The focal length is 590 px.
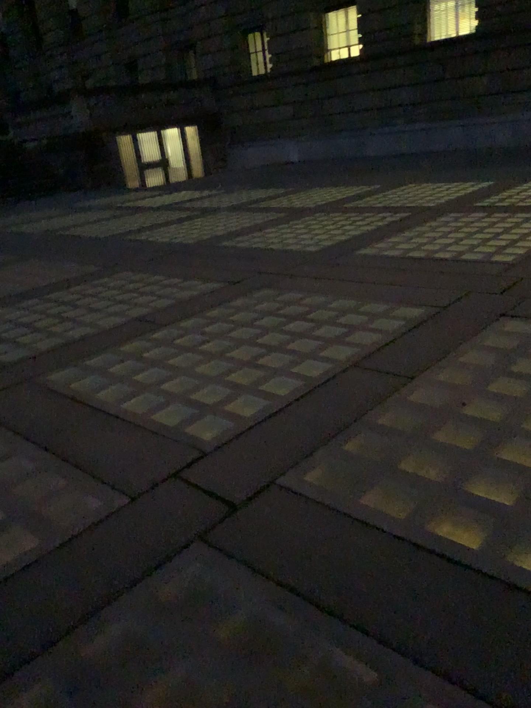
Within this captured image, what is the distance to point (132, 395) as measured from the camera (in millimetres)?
3332

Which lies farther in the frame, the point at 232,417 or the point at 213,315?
the point at 213,315

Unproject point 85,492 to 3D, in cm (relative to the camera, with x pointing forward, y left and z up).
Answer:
(244, 74, -61)

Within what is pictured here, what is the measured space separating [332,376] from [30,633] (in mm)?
1964

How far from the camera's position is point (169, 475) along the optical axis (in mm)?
2490

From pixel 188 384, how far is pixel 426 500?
1.66m

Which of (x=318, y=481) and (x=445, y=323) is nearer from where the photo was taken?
(x=318, y=481)

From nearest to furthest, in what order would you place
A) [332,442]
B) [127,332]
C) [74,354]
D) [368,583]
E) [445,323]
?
1. [368,583]
2. [332,442]
3. [445,323]
4. [74,354]
5. [127,332]

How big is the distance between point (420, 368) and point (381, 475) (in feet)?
3.43

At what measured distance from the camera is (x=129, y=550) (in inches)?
81.1

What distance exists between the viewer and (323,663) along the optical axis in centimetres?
156

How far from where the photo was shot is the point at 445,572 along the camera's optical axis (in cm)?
179

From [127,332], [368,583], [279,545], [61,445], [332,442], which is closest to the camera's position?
[368,583]

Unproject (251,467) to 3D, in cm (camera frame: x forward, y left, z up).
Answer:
(249, 5, -51)

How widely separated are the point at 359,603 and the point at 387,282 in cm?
341

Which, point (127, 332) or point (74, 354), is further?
point (127, 332)

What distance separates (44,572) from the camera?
2.00 m

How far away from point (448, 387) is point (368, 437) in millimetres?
609

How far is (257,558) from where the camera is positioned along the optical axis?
6.40ft

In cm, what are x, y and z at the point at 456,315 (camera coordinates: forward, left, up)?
(390, -127, 20)

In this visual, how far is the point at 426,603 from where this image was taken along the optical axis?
168cm

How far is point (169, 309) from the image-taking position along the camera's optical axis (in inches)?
189

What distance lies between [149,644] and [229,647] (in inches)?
9.1
